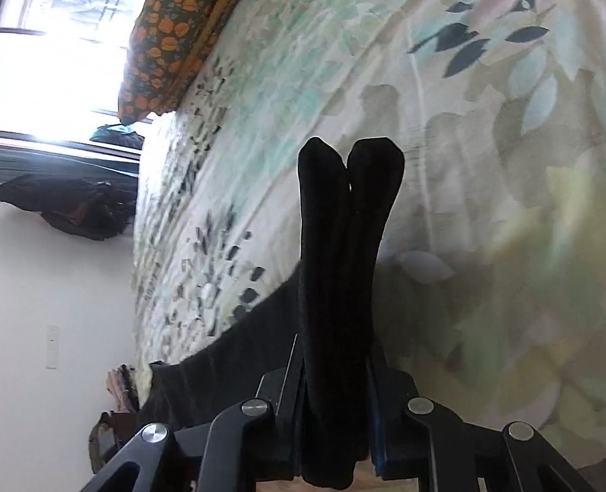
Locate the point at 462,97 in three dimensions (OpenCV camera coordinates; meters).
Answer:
(0.088, -0.086, 0.157)

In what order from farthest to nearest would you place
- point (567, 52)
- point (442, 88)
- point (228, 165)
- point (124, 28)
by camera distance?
point (124, 28) > point (228, 165) > point (442, 88) > point (567, 52)

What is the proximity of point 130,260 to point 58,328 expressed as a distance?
96.4 centimetres

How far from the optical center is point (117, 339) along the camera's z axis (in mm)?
2220

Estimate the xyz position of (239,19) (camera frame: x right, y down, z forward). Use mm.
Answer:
(-185, -609, 720)

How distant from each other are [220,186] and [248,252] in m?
0.197

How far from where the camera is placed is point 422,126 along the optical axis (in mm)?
180

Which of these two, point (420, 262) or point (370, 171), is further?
point (420, 262)

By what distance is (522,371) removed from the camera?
0.353 feet

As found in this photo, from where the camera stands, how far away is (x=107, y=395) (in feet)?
6.189

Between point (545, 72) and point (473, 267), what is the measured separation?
0.109m

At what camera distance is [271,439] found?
7.1 cm

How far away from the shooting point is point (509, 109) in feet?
0.430

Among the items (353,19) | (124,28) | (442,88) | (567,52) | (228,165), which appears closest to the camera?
(567,52)

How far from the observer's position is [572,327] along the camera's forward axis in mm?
93

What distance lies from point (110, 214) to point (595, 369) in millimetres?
3097

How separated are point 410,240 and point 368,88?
133mm

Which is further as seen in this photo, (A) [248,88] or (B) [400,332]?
(A) [248,88]

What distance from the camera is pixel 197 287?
52.0 cm

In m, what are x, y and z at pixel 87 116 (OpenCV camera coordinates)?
(-2.312, -1.378, 2.744)

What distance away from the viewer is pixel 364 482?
0.592 feet

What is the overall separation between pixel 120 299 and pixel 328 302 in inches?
112.34

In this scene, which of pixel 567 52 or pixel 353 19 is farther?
pixel 353 19
